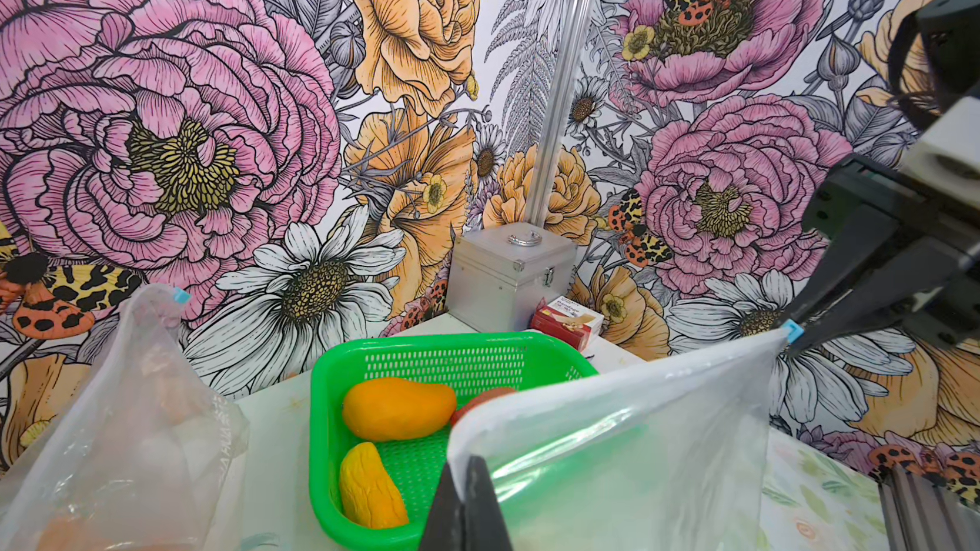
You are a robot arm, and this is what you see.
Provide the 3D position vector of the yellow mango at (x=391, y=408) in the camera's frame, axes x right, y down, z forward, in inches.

-3.7, 6.7, 19.0

